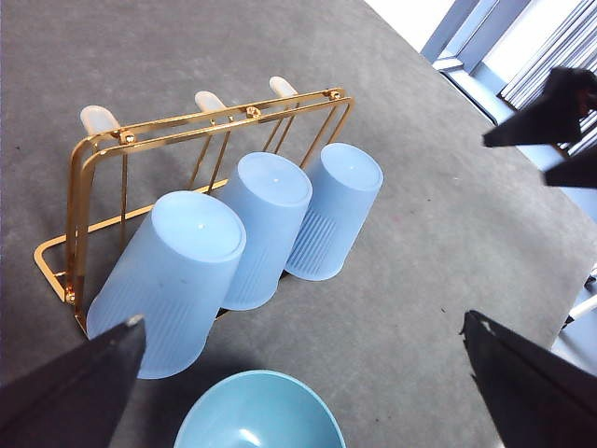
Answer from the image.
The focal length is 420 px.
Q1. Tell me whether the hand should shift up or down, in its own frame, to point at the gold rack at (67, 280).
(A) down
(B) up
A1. (A)

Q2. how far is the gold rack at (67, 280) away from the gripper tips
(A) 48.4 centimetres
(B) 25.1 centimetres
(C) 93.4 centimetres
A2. (B)

